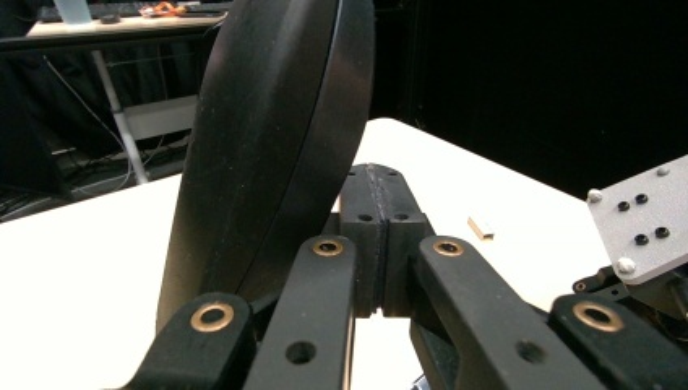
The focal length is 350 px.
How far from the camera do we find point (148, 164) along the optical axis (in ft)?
5.890

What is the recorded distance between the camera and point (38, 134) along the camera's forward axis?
1.230 meters

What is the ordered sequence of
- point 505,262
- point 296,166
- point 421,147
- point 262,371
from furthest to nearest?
1. point 421,147
2. point 505,262
3. point 296,166
4. point 262,371

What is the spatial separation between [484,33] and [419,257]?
45.67 inches

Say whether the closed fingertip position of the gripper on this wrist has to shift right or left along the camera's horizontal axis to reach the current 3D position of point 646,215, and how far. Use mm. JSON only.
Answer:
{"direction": "right", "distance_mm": 120}

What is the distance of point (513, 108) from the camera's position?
1.031 metres

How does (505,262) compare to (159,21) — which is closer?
(505,262)

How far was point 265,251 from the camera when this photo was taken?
0.084m

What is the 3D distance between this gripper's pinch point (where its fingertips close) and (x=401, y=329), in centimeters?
20.0

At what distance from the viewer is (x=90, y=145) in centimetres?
172.2

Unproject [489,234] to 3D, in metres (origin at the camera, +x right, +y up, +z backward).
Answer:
(0.155, -0.043, -0.369)

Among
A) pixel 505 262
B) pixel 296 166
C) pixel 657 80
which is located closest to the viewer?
pixel 296 166

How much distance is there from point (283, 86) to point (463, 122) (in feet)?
4.079

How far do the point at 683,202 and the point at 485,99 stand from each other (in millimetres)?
1061

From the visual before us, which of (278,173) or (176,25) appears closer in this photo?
(278,173)

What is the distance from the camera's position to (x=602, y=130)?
0.830 metres

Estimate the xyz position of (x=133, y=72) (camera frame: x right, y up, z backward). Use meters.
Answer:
(-0.972, 0.569, -1.627)

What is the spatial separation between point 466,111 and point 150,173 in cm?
148.9

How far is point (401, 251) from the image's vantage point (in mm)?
87

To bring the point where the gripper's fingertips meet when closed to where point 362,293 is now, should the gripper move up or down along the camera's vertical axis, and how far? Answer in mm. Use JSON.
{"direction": "down", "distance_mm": 18}

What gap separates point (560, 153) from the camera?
3.070 feet

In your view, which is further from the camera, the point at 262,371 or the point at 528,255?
the point at 528,255

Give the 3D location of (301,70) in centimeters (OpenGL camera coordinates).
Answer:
(-0.9, 2.7, -7.7)

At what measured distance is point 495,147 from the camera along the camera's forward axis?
44.06 inches

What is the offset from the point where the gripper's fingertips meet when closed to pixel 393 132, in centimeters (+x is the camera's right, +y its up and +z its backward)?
(7.9, 11.5, -50.3)

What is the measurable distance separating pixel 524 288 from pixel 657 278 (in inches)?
7.30

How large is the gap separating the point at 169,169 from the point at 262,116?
1880 mm
